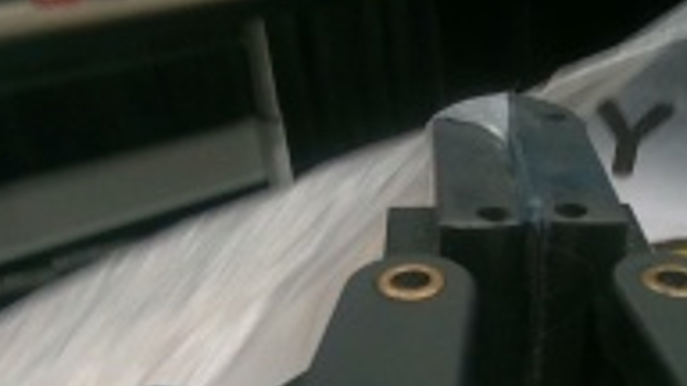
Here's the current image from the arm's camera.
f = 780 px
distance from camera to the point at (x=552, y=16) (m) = 1.60
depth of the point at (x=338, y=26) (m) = 1.89
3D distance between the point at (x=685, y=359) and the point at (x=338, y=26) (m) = 1.88
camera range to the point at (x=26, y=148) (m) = 1.65
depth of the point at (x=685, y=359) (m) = 0.06
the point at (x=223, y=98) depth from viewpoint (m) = 1.87
